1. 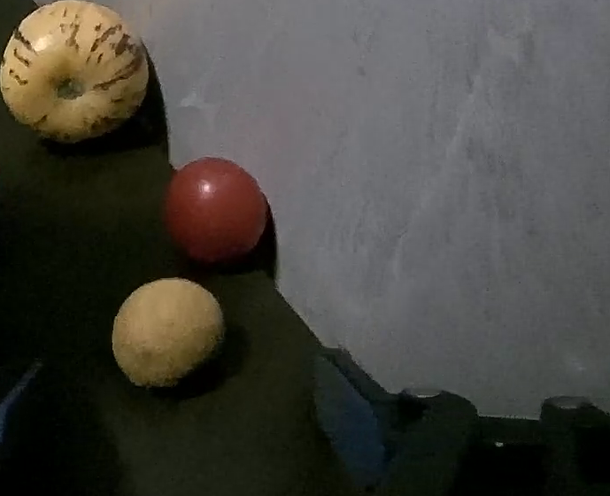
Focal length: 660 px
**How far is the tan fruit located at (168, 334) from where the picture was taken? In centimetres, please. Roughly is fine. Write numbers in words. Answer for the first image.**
Fifteen centimetres

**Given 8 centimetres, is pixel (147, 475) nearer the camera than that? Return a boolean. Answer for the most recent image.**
False

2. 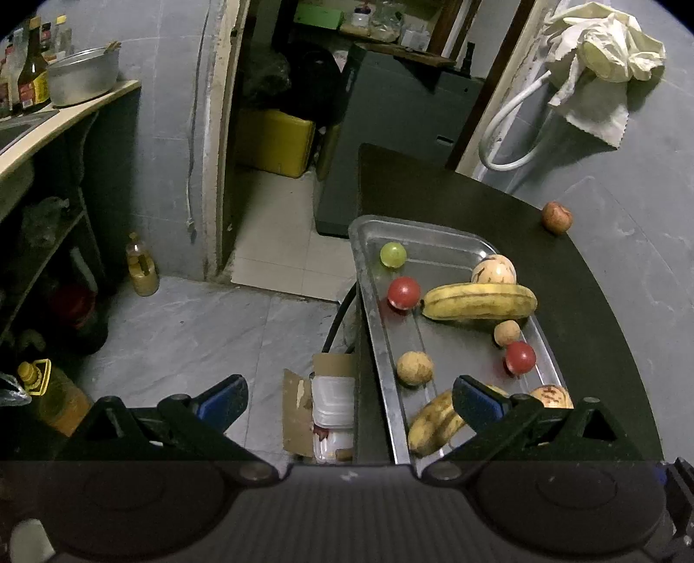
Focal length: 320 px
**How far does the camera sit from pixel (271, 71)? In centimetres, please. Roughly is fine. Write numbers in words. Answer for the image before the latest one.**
Seventeen centimetres

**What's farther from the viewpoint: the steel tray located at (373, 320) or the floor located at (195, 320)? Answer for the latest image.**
The floor

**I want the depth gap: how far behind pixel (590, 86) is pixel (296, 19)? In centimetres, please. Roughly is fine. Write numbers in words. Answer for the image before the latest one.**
Six centimetres

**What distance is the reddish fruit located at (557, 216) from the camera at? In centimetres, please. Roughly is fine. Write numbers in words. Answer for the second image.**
Fifty-two centimetres

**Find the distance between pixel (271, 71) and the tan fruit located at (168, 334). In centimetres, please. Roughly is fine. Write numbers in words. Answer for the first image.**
Seven centimetres

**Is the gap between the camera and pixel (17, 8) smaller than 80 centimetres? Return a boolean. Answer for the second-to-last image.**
True

